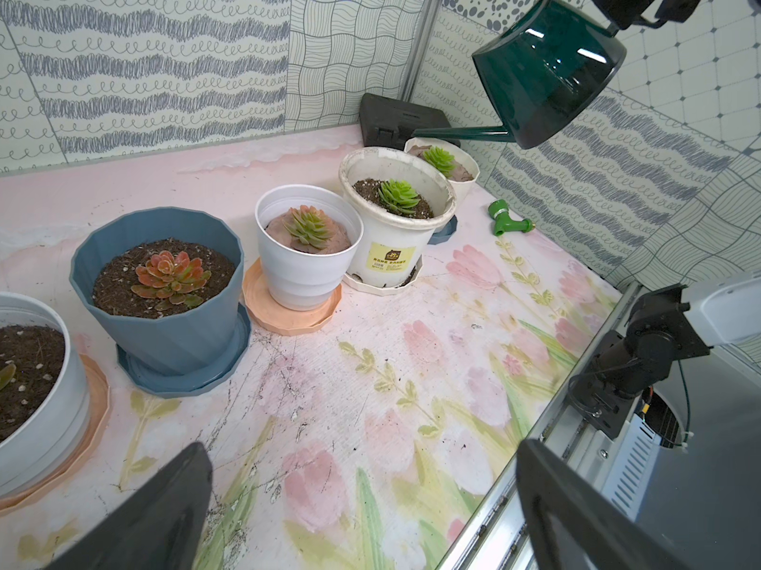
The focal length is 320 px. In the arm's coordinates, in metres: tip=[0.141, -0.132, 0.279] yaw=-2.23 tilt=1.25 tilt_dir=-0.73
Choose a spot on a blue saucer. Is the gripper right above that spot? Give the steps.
Blue saucer: at (187, 384)
Spot straight below the gripper: (303, 561)
Offset right in the image ≈ -0.141 m
Offset up in the image ≈ 0.133 m
Image right, in the arm's axes = (cos(yaw), sin(yaw)) = (cos(-2.23), sin(-2.23)) = (-0.612, -0.790)
Image up, in the arm's axes = (-sin(yaw), cos(yaw)) = (0.790, -0.612)
Move = offset right * image right + offset up * image up = -0.141 * (-0.612, -0.790) + 0.133 * (0.790, -0.612) = (0.191, 0.030) m
Target = tip + move = (0.141, -0.132) + (0.191, 0.030) = (0.332, -0.102) m
Length of the move = sqrt(0.191^2 + 0.030^2) = 0.193 m
Lined up (within 0.02 m)? 0.193 >= 0.02, so no
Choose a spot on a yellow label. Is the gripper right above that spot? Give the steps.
Yellow label: at (386, 260)
Spot straight below the gripper: (303, 561)
Offset right in the image ≈ 0.073 m
Offset up in the image ≈ 0.301 m
Image right, in the arm's axes = (cos(yaw), sin(yaw)) = (cos(-2.23), sin(-2.23)) = (-0.612, -0.790)
Image up, in the arm's axes = (-sin(yaw), cos(yaw)) = (0.790, -0.612)
Move = offset right * image right + offset up * image up = 0.073 * (-0.612, -0.790) + 0.301 * (0.790, -0.612) = (0.193, -0.242) m
Target = tip + move = (0.141, -0.132) + (0.193, -0.242) = (0.334, -0.374) m
Length of the move = sqrt(0.193^2 + (-0.242)^2) = 0.310 m
Lined up (within 0.02 m)? 0.310 >= 0.02, so no
